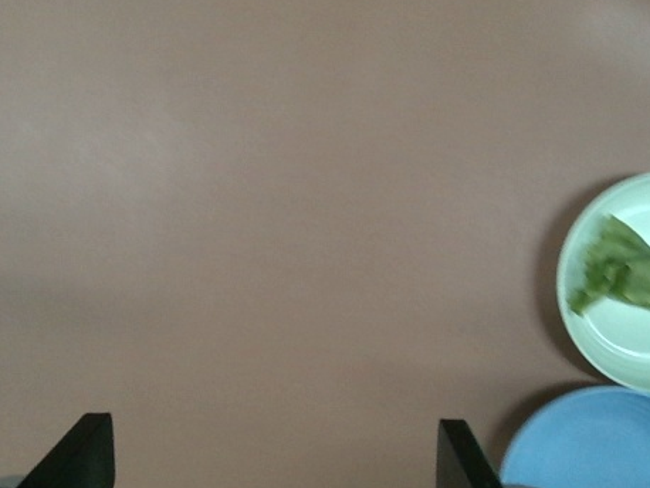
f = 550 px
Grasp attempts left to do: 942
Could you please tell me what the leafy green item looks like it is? It looks like a piece of lettuce.
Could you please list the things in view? A pale green plate, lettuce, a blue dish and dark gripper fingers
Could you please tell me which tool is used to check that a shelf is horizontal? A spirit level
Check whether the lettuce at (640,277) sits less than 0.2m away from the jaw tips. no
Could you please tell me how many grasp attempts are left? 942 grasp attempts
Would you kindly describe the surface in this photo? It is a plain, smooth, brownish surface.
